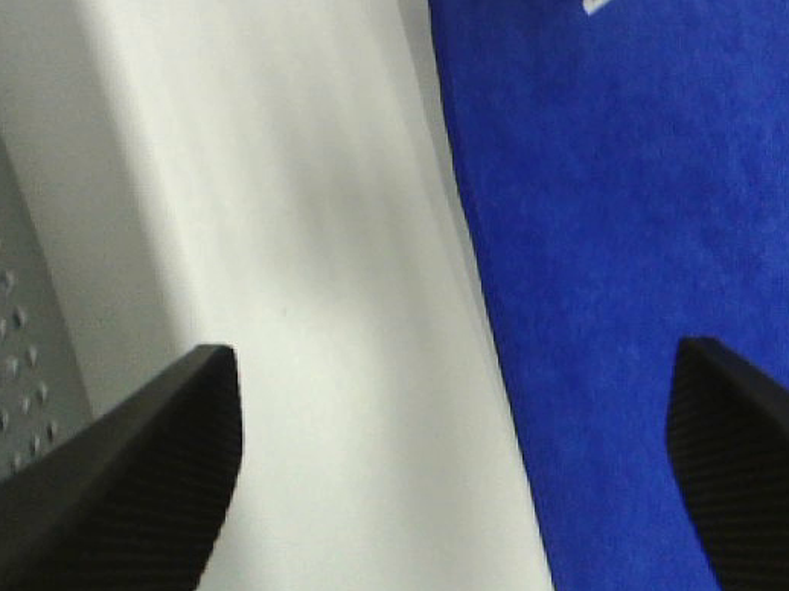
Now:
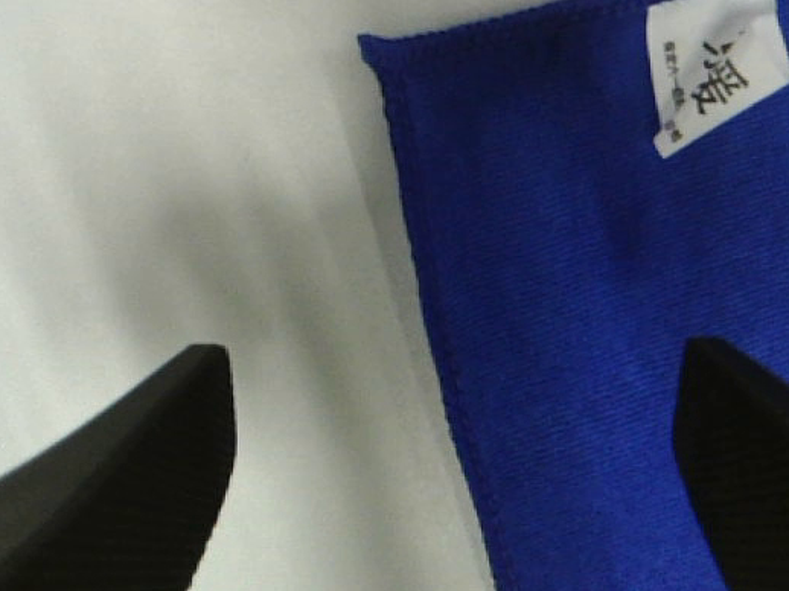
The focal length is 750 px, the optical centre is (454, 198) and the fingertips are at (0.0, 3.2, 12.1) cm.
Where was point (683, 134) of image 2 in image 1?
out of view
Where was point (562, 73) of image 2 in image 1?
out of view
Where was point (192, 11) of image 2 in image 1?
out of view
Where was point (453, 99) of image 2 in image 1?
out of view
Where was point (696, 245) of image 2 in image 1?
[613, 81]
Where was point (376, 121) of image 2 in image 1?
out of view
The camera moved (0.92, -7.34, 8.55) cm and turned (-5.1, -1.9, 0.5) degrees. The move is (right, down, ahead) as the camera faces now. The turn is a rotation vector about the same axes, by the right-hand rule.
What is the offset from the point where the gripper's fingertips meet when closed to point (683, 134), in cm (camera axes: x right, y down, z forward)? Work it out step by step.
Same point in image 1: out of view, so can't triangulate
Estimated depth ≈ 15.4 cm
Right of the camera = (x - centre x) · depth / focal length = (683 - 454) · 15.4 / 750 = 4.7 cm
Down from the camera = (y - centre y) · depth / focal length = (134 - 198) · 15.4 / 750 = -1.3 cm
From the fingertips = (right, down, depth) - fingertips = (4.7, -1.3, 15.4) - (0.0, 3.2, 12.1) = (4.7, -4.5, 3.3) cm
Is that point where the fingertips would close? no
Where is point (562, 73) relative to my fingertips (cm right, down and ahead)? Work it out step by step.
Same point in image 1: out of view, so can't triangulate
Estimated depth ≈ 15.6 cm
Right of the camera = (x - centre x) · depth / focal length = (562 - 454) · 15.6 / 750 = 2.2 cm
Down from the camera = (y - centre y) · depth / focal length = (73 - 198) · 15.6 / 750 = -2.6 cm
From the fingertips = (right, down, depth) - fingertips = (2.2, -2.6, 15.6) - (0.0, 3.2, 12.1) = (2.2, -5.8, 3.5) cm
Is that point where the fingertips would close? no
